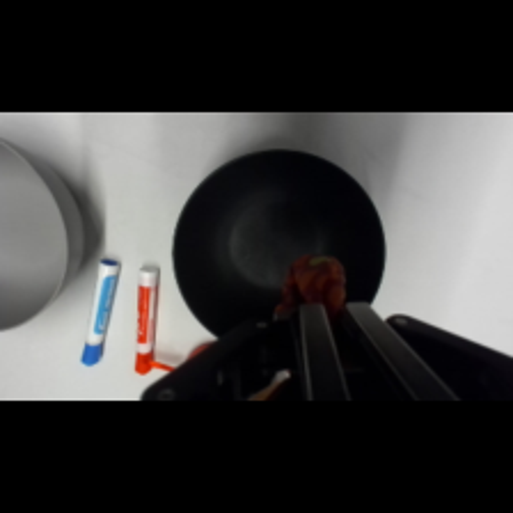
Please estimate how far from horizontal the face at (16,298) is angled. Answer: about 63°
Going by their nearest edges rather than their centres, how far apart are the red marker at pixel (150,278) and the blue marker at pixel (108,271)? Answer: about 2.2 centimeters
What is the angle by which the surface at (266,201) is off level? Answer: about 5°
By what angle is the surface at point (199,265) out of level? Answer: about 65°
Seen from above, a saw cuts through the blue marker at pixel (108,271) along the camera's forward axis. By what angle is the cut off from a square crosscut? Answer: about 72°
